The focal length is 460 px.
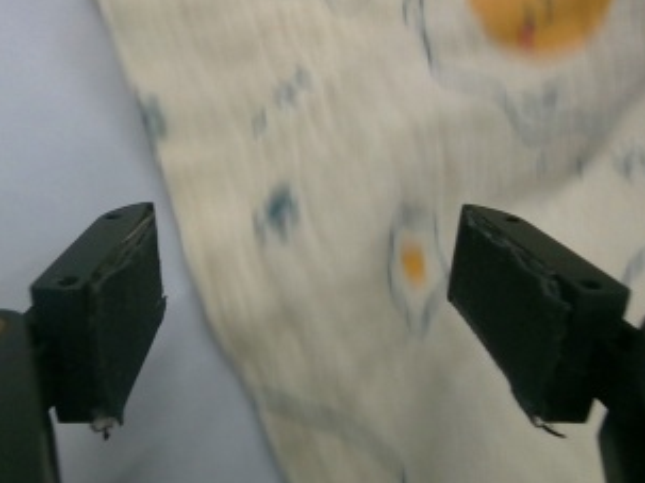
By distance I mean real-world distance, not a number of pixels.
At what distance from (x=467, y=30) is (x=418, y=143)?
0.061 m

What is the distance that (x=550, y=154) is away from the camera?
0.542 feet

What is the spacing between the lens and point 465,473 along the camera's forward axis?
0.116m

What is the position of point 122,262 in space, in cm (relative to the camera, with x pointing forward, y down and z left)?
(7.8, 0.4, 3.5)

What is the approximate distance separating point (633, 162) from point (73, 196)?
18.6 cm

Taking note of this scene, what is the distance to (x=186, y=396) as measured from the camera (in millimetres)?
111

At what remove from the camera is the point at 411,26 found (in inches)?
6.94

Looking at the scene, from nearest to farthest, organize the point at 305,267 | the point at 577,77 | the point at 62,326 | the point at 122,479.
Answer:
1. the point at 62,326
2. the point at 122,479
3. the point at 305,267
4. the point at 577,77

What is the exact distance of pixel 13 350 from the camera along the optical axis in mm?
61

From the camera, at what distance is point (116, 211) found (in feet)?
0.309

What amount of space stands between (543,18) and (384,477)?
17.7 cm

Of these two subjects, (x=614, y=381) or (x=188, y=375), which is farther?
(x=188, y=375)

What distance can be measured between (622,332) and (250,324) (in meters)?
0.080

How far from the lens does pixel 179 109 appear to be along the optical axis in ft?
0.484

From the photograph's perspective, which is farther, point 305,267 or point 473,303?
point 305,267

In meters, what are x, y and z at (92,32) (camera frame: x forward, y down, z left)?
(0.155, -0.073, 0.081)

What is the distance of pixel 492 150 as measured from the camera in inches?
6.31

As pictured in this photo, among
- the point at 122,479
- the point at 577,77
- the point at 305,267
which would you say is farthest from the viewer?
the point at 577,77

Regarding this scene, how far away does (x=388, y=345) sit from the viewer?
127 mm

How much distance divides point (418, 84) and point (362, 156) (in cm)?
3.9

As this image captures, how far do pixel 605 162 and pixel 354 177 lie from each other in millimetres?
92

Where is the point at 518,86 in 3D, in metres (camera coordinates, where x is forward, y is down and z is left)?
(0.176, -0.056, -0.070)

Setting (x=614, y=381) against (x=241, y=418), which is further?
(x=241, y=418)
